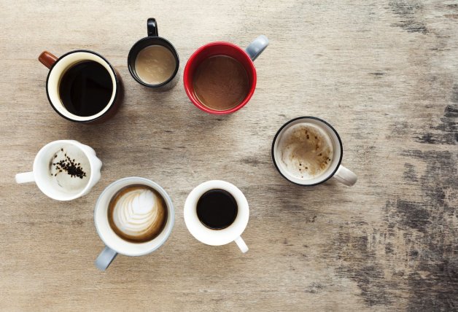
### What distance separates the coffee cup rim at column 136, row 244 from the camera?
Its depth is about 63.9cm.

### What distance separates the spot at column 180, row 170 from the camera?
Its depth is about 68.3cm.

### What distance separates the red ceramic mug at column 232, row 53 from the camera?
Its depth is about 63.9cm.

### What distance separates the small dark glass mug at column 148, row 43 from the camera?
Its depth is about 64.0cm.

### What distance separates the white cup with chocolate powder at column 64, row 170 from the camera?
Its depth is about 65.8cm.

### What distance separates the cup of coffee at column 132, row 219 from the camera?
Its depth is about 65.2cm.

